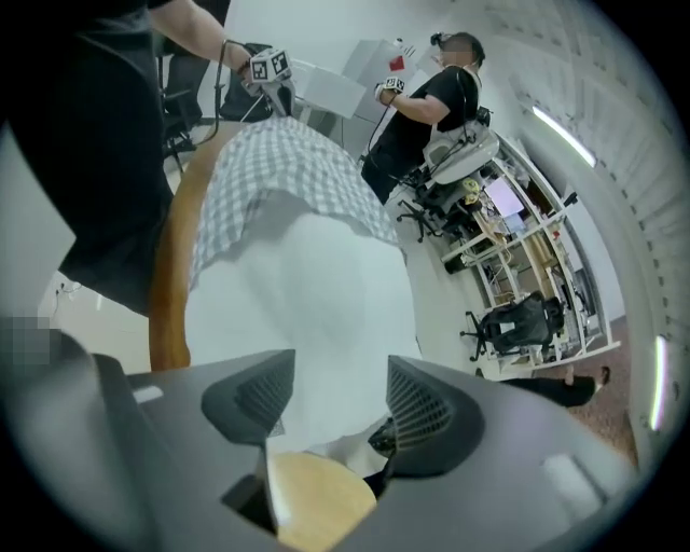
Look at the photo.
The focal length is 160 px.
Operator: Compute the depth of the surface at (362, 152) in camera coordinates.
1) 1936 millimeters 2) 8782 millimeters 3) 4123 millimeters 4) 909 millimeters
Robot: 1) 1936 millimeters
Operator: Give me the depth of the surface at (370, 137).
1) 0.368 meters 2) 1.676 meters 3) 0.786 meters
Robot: 2) 1.676 meters
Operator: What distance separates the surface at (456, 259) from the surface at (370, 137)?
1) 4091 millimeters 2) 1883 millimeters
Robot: 2) 1883 millimeters
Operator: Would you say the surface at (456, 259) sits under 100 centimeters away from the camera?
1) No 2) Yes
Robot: 1) No
